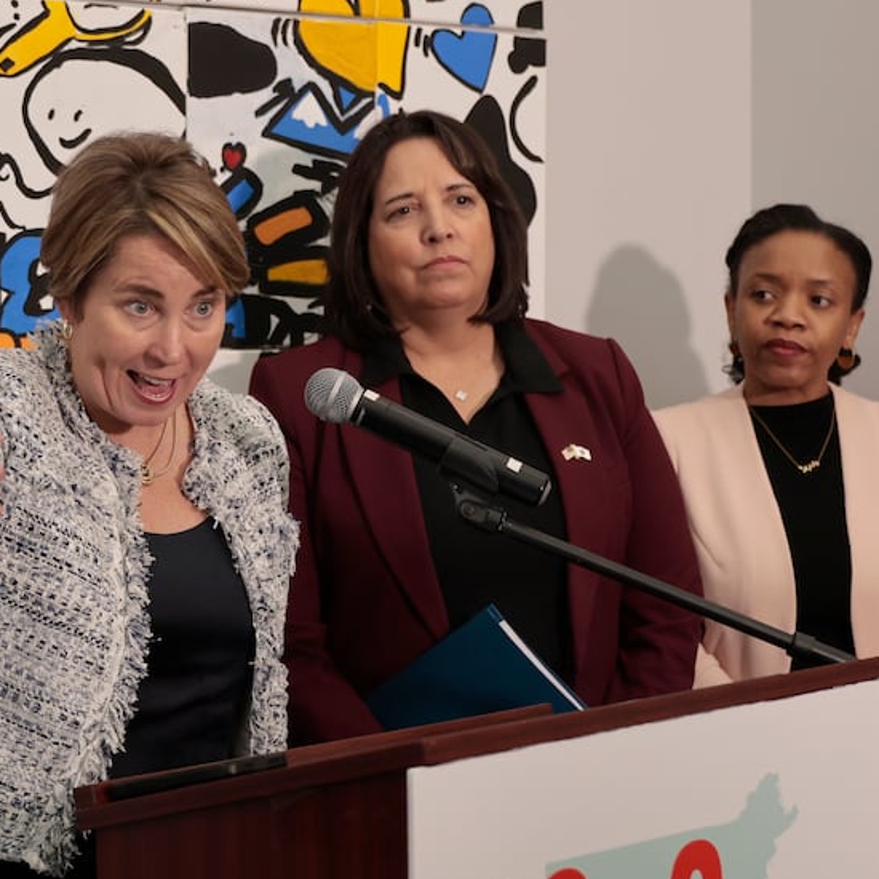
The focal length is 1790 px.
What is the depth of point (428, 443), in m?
1.645
